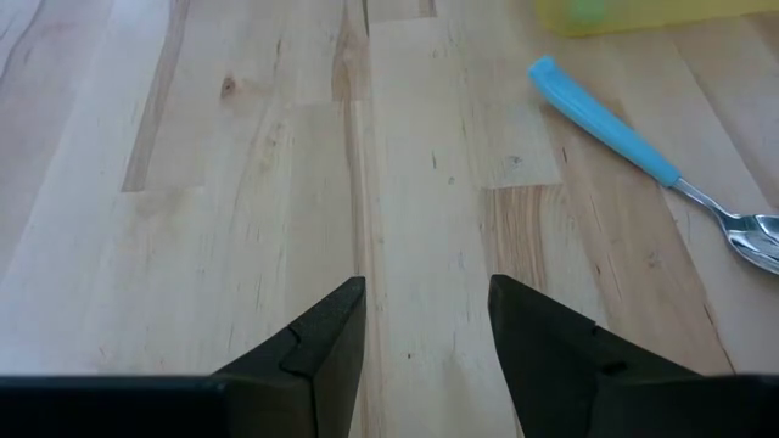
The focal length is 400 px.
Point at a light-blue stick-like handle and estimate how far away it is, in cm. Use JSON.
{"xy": [561, 90], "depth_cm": 19.6}
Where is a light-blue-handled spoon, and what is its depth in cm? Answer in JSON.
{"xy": [750, 230], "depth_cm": 16.2}
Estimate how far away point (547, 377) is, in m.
0.074
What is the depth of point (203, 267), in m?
0.177
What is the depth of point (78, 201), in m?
0.197
